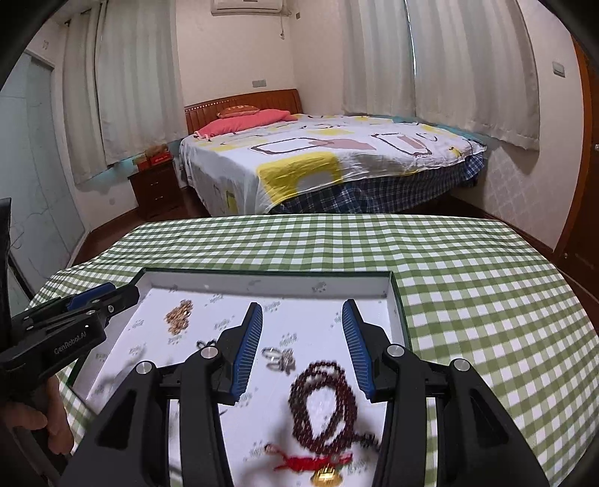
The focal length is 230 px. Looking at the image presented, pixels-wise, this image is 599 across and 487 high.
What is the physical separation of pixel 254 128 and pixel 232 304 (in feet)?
6.188

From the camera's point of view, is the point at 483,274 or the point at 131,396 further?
the point at 483,274

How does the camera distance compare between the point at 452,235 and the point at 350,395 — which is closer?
the point at 350,395

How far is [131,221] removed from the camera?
188.7cm

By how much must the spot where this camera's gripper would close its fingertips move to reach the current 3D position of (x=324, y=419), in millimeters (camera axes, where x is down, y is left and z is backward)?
(94, -16, -13)

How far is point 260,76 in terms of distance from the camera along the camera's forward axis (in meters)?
2.093

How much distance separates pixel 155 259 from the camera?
36.7cm

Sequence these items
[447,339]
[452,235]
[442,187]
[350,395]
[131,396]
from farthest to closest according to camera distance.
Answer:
[442,187] → [452,235] → [447,339] → [350,395] → [131,396]

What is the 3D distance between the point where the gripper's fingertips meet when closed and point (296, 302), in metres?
0.121

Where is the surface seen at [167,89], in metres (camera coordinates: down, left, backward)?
(-1.589, 1.339, -1.541)

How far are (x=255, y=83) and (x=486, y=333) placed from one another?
9.491 ft

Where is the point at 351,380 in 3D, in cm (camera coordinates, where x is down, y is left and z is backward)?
(10.8, -4.0, -16.8)

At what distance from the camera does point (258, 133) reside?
126.6 cm

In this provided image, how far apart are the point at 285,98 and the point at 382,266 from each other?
2773 mm

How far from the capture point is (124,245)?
0.450 m

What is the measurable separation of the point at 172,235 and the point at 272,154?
0.334 meters

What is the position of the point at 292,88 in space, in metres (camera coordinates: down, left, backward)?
(-2.026, 0.132, -2.354)

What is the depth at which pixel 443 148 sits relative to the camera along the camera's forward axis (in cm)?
87.1

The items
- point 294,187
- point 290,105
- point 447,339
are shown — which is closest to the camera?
point 447,339

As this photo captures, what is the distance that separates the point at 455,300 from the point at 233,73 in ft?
9.230

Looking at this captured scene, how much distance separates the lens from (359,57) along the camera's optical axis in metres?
1.377

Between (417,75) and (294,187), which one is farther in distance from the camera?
(417,75)

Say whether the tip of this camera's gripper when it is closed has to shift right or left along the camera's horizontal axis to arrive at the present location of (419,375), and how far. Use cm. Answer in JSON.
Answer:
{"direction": "right", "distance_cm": 3.7}

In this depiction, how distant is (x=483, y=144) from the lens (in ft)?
3.252

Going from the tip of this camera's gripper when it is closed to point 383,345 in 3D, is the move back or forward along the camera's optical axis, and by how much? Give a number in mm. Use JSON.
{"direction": "back", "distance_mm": 48}

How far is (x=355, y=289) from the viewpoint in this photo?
0.238 meters

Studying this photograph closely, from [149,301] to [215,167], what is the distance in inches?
24.67
